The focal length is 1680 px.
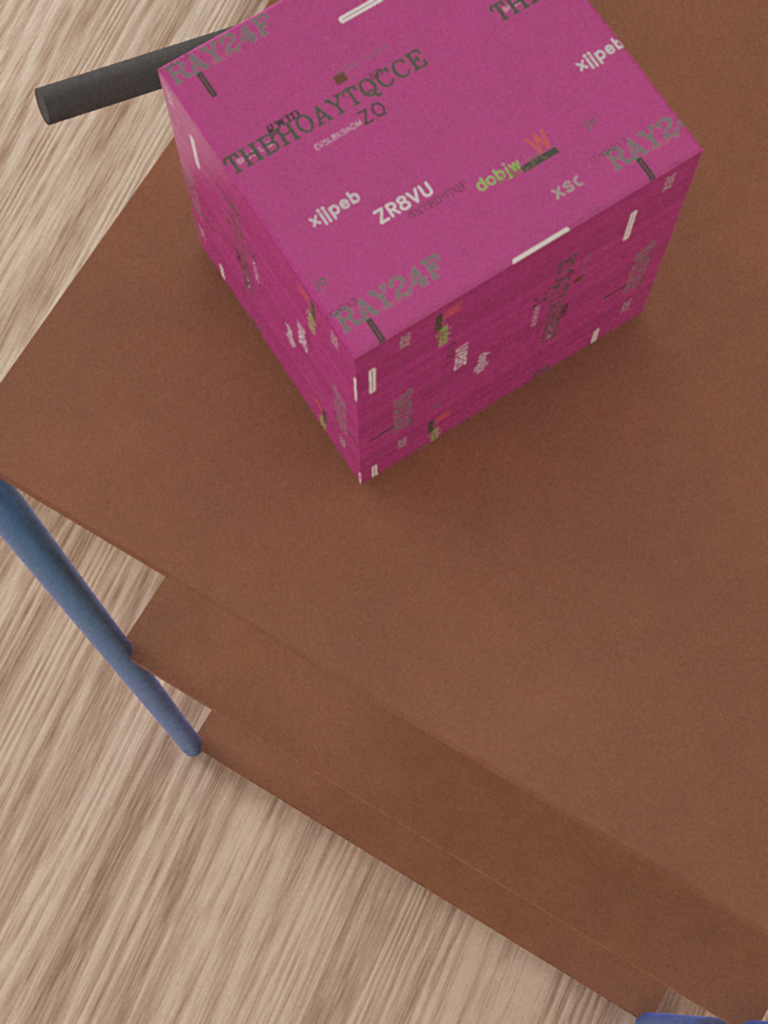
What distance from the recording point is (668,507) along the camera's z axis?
0.447m

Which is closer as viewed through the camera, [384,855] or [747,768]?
[747,768]

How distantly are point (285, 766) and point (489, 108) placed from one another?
664 mm

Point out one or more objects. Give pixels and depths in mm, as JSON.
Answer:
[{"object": "box", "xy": [426, 198], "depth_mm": 369}]

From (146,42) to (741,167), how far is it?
0.742 metres

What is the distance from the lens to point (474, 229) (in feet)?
1.203

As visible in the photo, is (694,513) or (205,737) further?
(205,737)

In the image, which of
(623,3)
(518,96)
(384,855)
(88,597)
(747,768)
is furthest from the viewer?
(384,855)

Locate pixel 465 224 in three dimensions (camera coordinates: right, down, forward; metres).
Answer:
(0.018, -0.063, 0.367)

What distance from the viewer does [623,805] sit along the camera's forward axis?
0.425 m

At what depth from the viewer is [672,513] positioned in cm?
44.6

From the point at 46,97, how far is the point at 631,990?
1.994 ft

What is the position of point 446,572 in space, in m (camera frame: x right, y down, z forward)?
(0.016, 0.016, 0.442)

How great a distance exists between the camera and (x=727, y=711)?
17.00 inches

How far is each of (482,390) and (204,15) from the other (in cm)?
77.9

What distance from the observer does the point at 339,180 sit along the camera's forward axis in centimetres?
37.0

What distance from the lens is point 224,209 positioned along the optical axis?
0.402 m

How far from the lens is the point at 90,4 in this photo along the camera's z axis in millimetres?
1141
